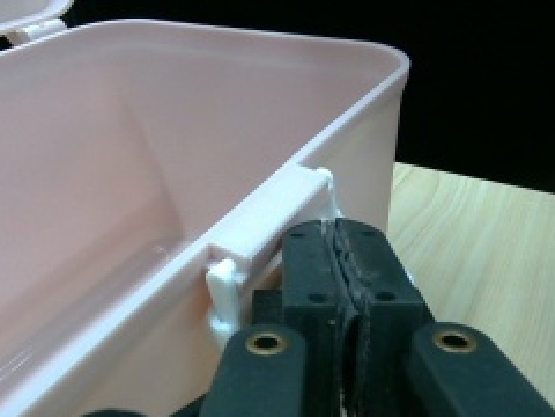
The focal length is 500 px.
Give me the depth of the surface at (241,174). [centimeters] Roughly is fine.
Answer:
Looks like 25 cm.
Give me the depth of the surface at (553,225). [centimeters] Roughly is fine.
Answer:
Looks like 29 cm.
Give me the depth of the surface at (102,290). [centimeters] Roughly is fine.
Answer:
Looks like 27 cm.
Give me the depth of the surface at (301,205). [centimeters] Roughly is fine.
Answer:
Looks like 9 cm.
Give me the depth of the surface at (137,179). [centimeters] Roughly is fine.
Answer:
Looks like 28 cm.
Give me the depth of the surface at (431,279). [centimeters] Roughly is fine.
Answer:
Looks like 26 cm.
